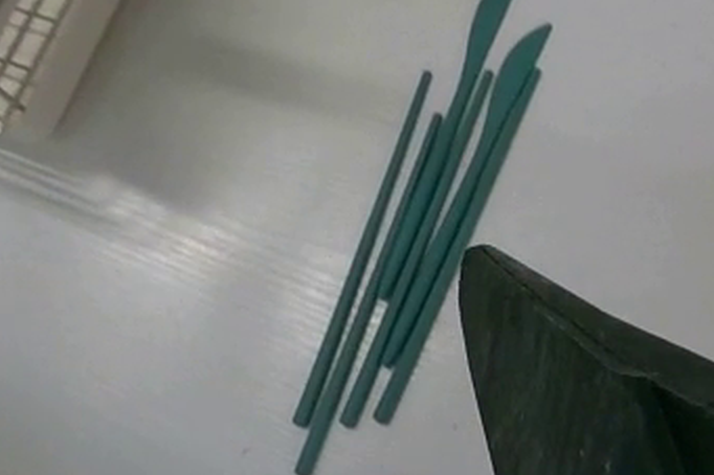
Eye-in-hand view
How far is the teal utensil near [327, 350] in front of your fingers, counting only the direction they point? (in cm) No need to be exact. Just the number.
10
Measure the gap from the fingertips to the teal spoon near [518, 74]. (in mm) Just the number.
304
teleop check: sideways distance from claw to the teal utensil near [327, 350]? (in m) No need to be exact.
right 0.04
